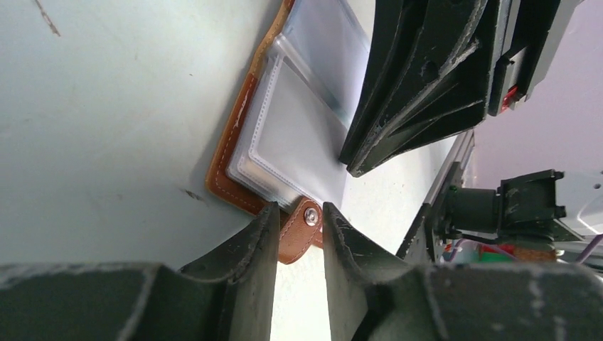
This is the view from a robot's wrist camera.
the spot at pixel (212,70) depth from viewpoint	12.9 centimeters
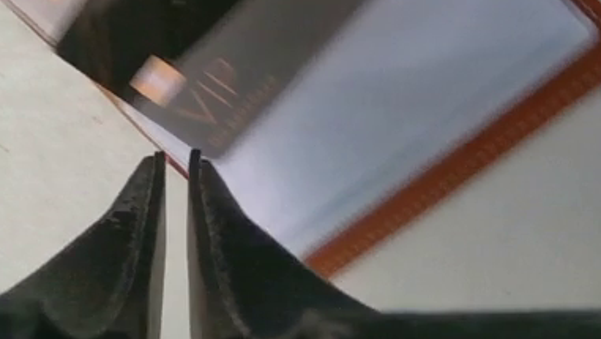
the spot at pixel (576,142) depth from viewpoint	18.0 centimeters
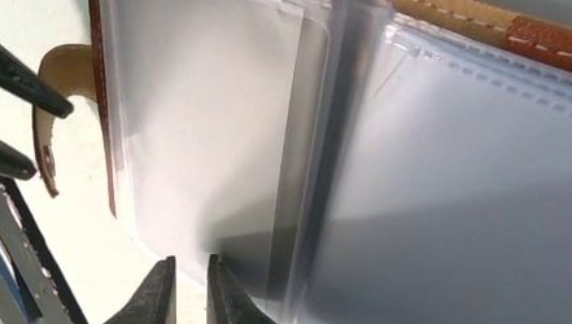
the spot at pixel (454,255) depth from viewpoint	10.1 centimeters
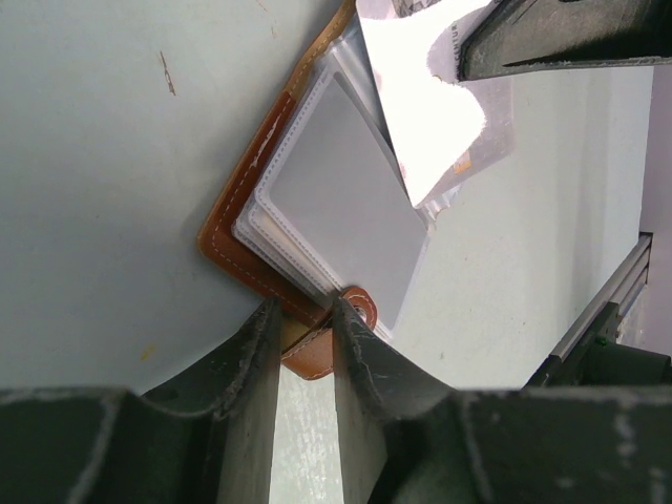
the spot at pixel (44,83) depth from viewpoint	9.5 centimeters
